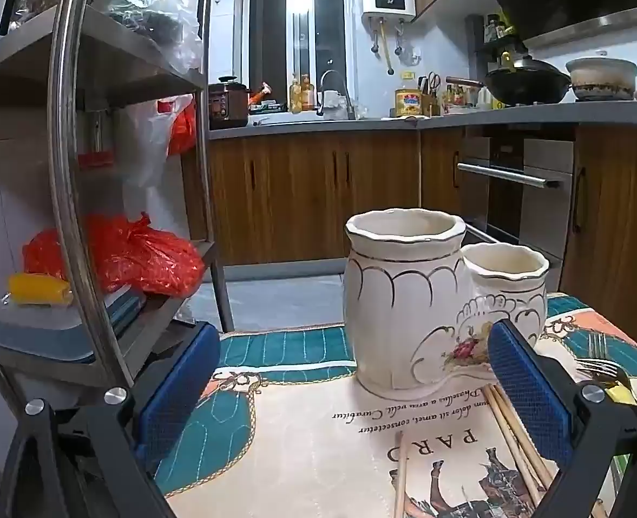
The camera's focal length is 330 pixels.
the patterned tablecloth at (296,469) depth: 18.3 cm
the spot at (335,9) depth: 187.7 cm
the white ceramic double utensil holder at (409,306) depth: 20.1 cm
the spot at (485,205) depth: 100.4 cm
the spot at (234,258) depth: 171.7 cm
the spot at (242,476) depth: 17.7 cm
